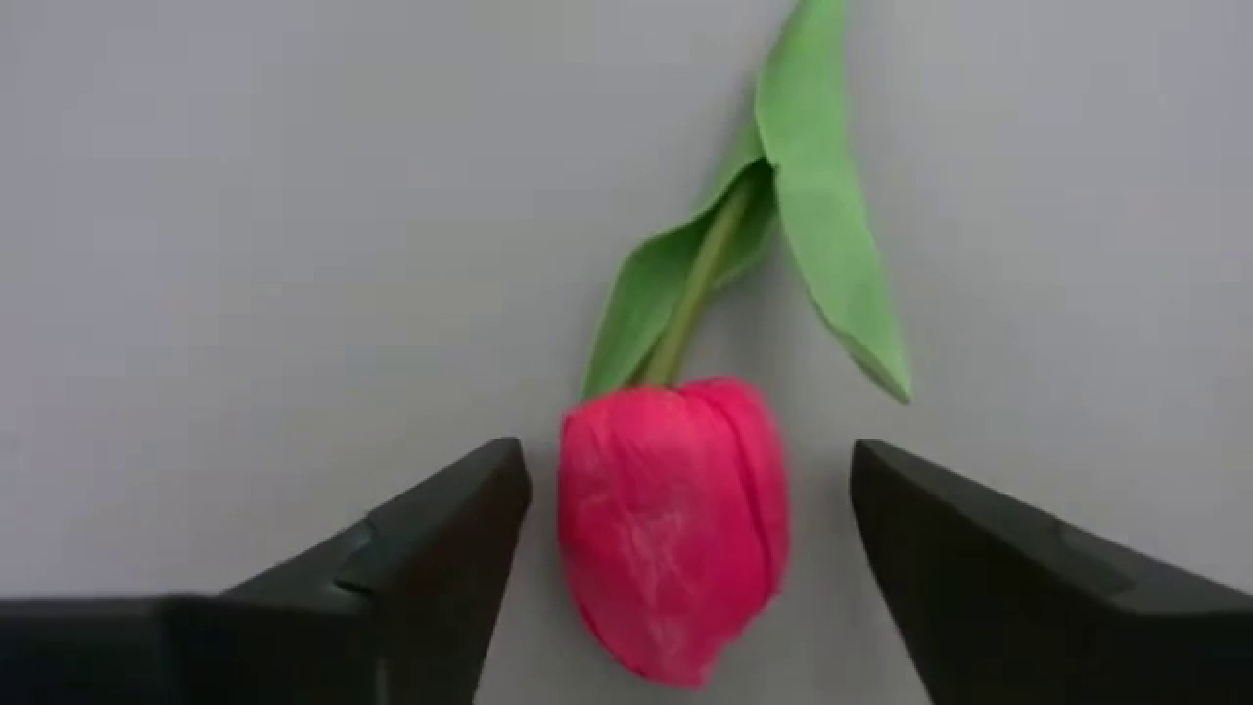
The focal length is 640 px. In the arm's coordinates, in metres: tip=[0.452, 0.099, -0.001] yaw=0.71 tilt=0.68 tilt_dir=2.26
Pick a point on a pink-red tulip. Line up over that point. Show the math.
Pink-red tulip: pixel (672, 527)
Going straight down, the gripper lands at: (691, 464)
Gap right in the picture ≈ -0.005 m
Gap up in the picture ≈ -0.012 m
Picture right, in the arm's axes = (cos(yaw), sin(yaw)) = (cos(0.71), sin(0.71)) = (0.758, 0.652)
Picture up, in the arm's axes = (-sin(yaw), cos(yaw)) = (-0.652, 0.758)
Move = gap right * picture right + gap up * picture up = -0.005 * (0.758, 0.652) + (-0.012) * (-0.652, 0.758) = (0.004, -0.012) m
Goal = tip + move = (0.452, 0.099) + (0.004, -0.012) = (0.456, 0.087) m
Length of the move = sqrt(0.004^2 + (-0.012)^2) = 0.013 m
Lined up before the move (within 0.02 m)? 0.013 < 0.02, so yes
